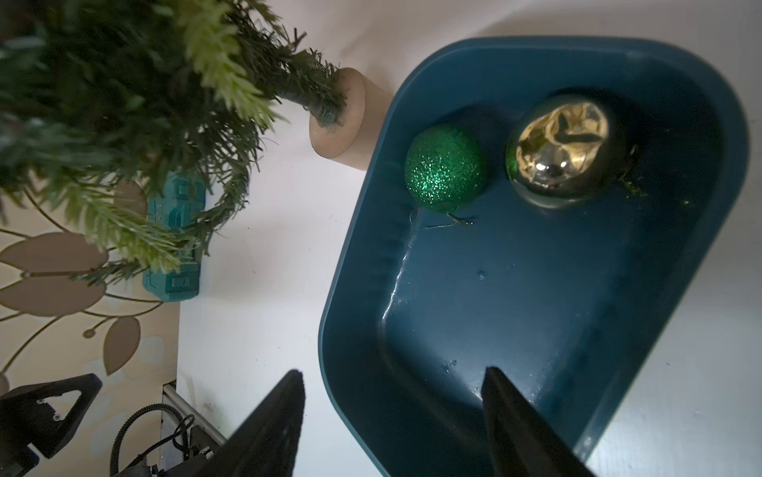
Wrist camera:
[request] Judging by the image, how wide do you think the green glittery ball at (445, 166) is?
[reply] I'd put it at 5.2 cm.
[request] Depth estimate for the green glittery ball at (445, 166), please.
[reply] Around 17.0 cm.
